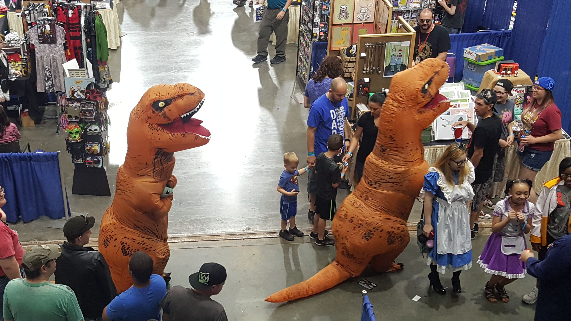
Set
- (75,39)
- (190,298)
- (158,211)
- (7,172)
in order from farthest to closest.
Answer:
(75,39) → (7,172) → (158,211) → (190,298)

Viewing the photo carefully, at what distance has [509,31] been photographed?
1058cm

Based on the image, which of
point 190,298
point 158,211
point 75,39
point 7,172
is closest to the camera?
point 190,298

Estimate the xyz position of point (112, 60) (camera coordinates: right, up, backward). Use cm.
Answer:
(-282, 163, -1140)

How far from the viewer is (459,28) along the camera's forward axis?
36.0 feet

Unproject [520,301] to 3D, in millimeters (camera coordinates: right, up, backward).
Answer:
(2114, -1276, -6605)

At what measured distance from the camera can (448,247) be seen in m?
6.31

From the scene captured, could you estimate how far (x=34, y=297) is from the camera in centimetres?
422

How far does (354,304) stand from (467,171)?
1.54 m

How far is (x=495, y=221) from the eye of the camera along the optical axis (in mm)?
6211

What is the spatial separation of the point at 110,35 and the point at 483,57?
5.93 metres

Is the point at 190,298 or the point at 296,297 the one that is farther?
the point at 296,297

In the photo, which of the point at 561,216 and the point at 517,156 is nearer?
the point at 561,216

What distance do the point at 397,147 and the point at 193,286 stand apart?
2.69 meters

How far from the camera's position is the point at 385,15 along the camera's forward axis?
979 cm

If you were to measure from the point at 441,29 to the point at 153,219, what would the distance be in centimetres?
504

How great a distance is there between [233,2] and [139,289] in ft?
34.3

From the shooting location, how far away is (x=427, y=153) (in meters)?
8.08

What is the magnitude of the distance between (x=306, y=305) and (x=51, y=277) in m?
2.43

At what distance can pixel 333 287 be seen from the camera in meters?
6.63

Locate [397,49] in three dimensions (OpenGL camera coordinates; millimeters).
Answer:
(1372, 1377, -8988)

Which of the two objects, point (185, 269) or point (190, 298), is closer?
point (190, 298)

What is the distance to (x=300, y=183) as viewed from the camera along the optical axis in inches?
326
